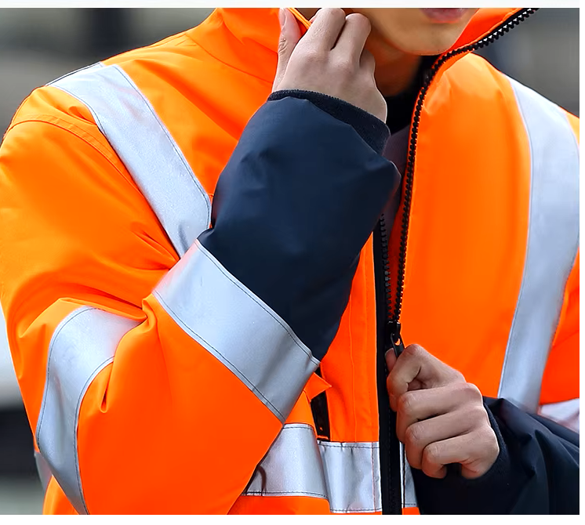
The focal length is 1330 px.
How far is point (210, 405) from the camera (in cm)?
96.8
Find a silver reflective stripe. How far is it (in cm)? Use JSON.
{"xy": [543, 246], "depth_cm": 119.4}
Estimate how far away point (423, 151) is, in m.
1.169
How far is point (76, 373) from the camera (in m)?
0.990
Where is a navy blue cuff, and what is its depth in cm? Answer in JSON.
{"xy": [343, 114], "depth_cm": 101.7}
